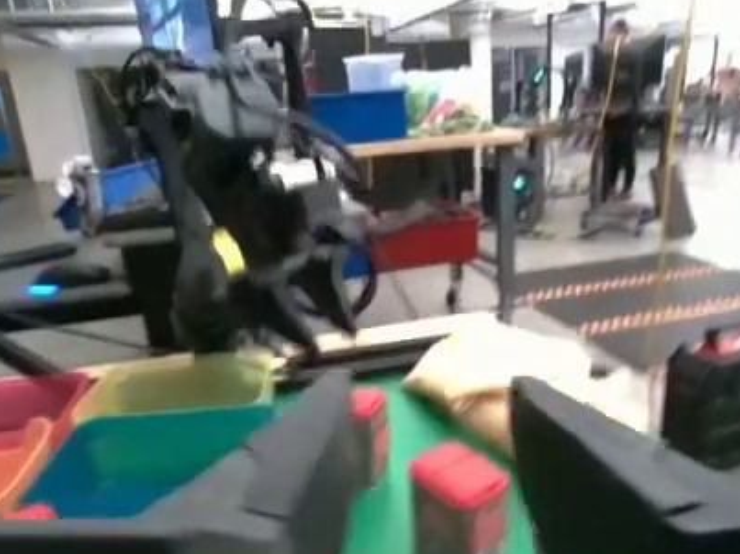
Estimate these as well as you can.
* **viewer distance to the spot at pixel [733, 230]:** 4.531 meters
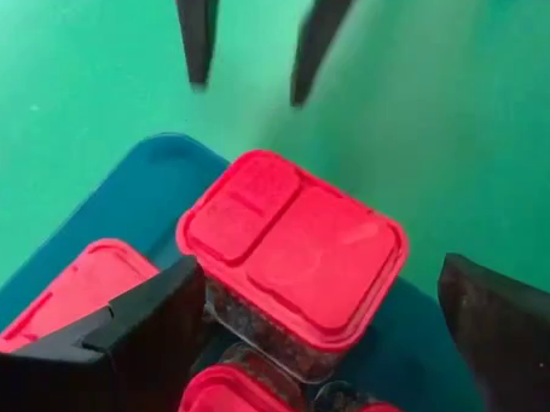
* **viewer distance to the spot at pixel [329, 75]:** 0.265 meters
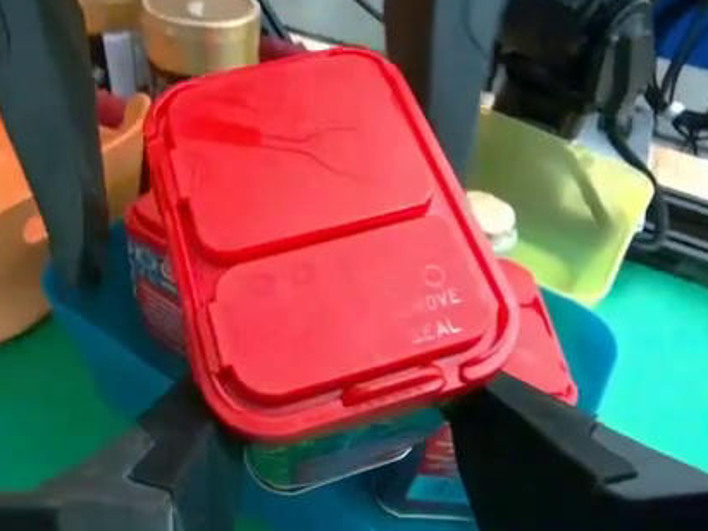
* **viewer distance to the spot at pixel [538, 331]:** 0.186 meters
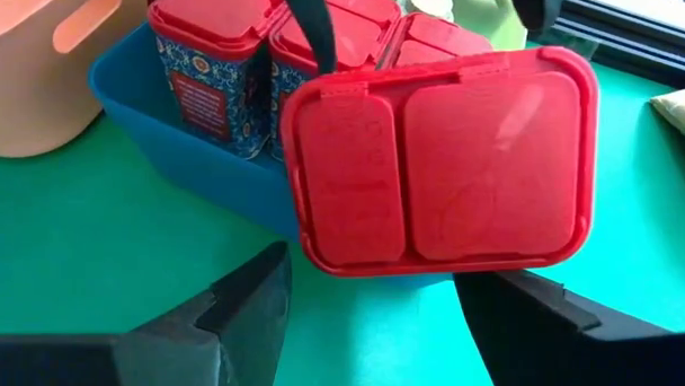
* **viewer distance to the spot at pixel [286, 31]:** 0.150 meters
